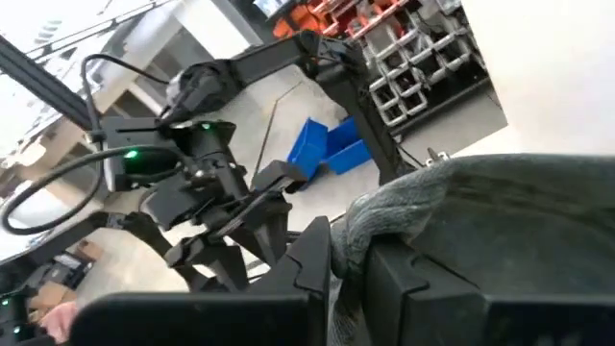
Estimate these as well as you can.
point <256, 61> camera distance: 16.6 in
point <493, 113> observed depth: 76.5 in
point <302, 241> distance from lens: 3.2 in
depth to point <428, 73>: 85.7 in
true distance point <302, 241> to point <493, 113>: 88.0 in
